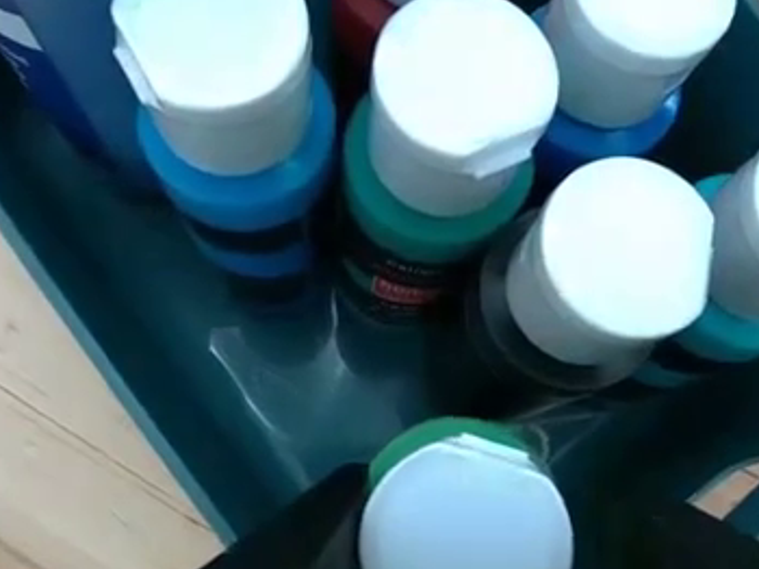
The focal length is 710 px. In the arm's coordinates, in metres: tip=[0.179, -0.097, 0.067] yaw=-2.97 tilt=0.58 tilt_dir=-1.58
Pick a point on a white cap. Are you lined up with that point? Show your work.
White cap: at (465, 77)
Spot straight below the gripper: (487, 494)
Gap right in the picture ≈ -0.007 m
Gap up in the picture ≈ 0.058 m
Picture right, in the arm's axes = (cos(yaw), sin(yaw)) = (cos(-2.97), sin(-2.97)) = (-0.985, -0.171)
Picture up, in the arm's axes = (-sin(yaw), cos(yaw)) = (0.171, -0.985)
Move = gap right · picture right + gap up · picture up = -0.007 · (-0.985, -0.171) + 0.058 · (0.171, -0.985) = (0.017, -0.056) m
Target = tip + move = (0.179, -0.097) + (0.017, -0.056) = (0.196, -0.153) m
Distance to move = √(0.017² + (-0.056)²) = 0.059 m
Lined up (within 0.02 m)? 0.059 ≥ 0.02, so no
